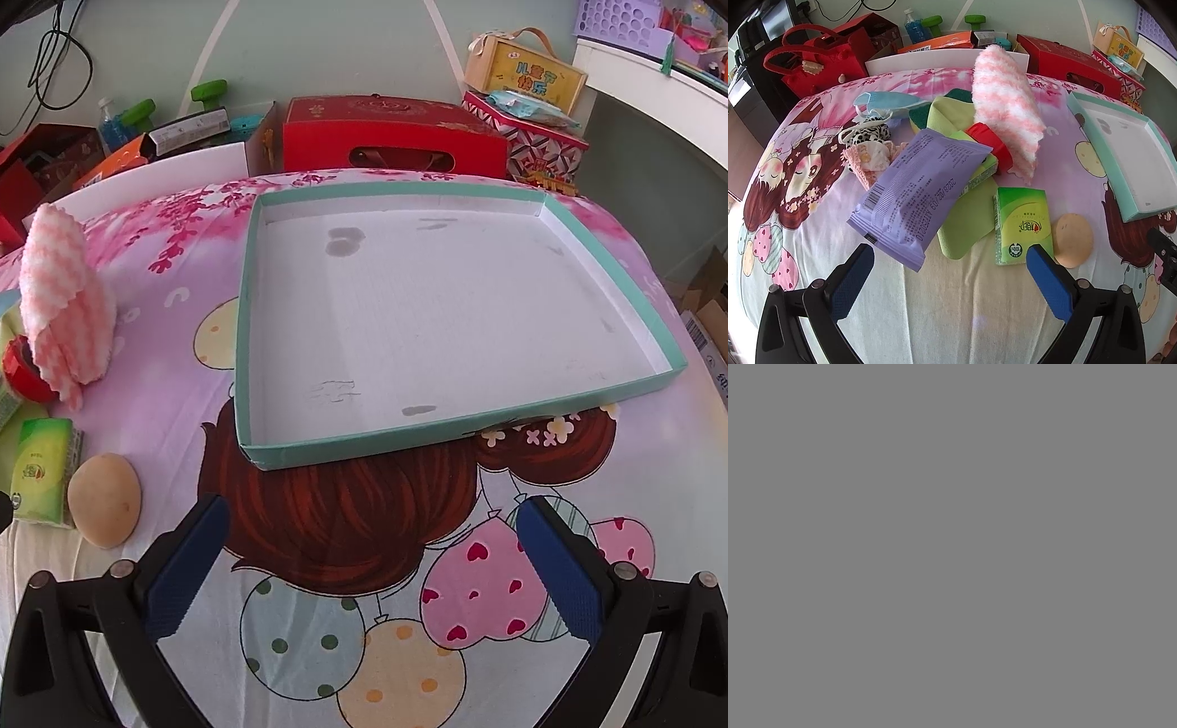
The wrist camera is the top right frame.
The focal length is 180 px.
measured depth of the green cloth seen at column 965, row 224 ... 14.3 cm
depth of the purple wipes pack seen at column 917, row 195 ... 10.6 cm
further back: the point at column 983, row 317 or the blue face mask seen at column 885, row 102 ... The blue face mask seen at column 885, row 102
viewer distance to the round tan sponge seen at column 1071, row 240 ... 12.8 cm
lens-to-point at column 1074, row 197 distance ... 16.6 cm
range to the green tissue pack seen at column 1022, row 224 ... 13.3 cm
